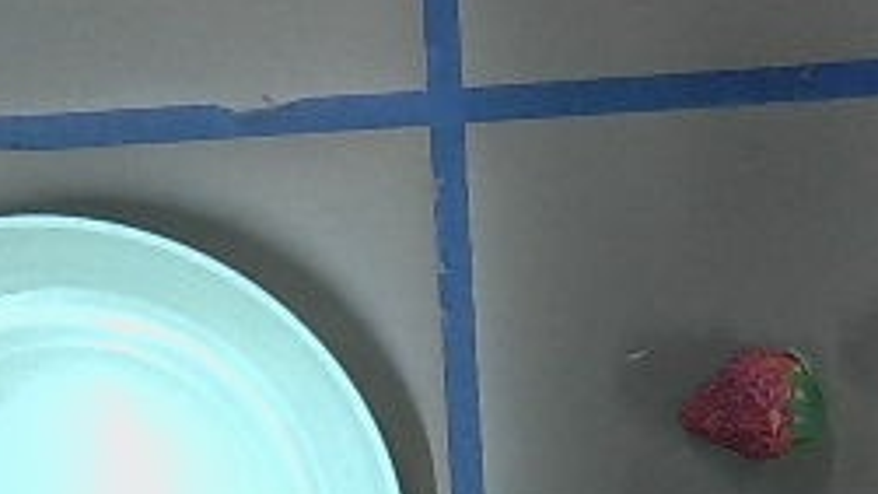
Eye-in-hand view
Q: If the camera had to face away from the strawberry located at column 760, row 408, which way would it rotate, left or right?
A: left
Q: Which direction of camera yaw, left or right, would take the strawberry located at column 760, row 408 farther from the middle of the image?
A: left
